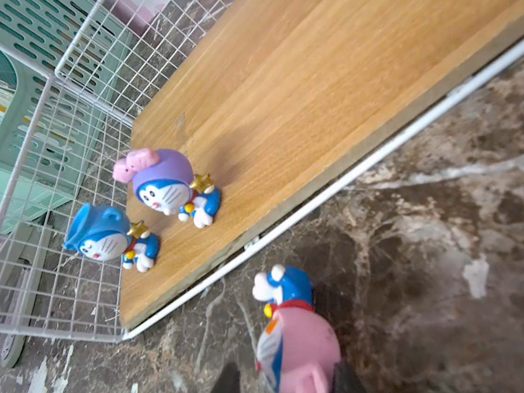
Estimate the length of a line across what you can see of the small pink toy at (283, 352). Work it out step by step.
Actual size ≈ 2.7 cm
Endpoints: (256, 366), (333, 330)
Apparent size = √((333 − 256)² + (366 − 330)²) = 85 px
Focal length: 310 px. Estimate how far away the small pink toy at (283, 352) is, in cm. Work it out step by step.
Distance from the camera = focal length × actual size / apparent size = 310 × 2.7 / 85 = 9.8 cm
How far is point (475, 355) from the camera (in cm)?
9.1
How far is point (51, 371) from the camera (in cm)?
26.3
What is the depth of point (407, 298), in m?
0.108
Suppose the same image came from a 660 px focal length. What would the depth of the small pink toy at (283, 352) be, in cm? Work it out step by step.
Distance from the camera = focal length × actual size / apparent size = 660 × 2.7 / 85 = 21.0 cm
